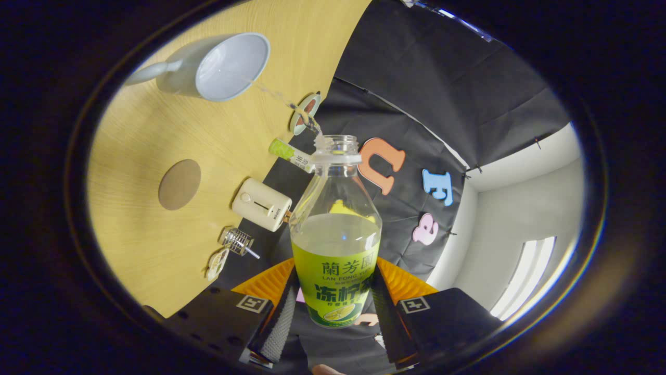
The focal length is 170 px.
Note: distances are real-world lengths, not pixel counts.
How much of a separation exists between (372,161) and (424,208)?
0.516 m

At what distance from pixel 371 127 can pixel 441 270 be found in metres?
1.435

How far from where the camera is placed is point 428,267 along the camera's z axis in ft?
3.351

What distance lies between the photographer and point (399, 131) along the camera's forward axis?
97.5cm

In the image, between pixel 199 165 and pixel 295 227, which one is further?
pixel 199 165

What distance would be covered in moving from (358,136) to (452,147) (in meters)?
0.812

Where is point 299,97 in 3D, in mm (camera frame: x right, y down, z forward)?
(-160, -446, 583)

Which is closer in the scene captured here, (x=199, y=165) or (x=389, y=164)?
(x=199, y=165)

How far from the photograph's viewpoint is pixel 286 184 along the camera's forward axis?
0.775 metres

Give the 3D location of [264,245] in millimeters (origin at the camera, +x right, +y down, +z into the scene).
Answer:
(-356, 303, 715)

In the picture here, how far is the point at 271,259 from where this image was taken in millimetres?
720

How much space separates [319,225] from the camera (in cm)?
9.7

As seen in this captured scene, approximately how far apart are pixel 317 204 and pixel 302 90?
0.663 meters

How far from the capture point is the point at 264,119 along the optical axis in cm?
46.1

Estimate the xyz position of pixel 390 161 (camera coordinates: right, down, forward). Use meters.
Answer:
(0.314, -0.202, 0.952)

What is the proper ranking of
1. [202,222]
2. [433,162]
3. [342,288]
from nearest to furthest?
1. [342,288]
2. [202,222]
3. [433,162]

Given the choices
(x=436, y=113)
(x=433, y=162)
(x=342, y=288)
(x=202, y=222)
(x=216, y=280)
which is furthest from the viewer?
(x=433, y=162)

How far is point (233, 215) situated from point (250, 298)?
2.323 feet

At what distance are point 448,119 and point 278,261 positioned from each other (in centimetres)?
142.2

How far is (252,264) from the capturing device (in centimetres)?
67.9

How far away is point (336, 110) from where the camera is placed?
86.4 cm

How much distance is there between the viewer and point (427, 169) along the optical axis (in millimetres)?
1042
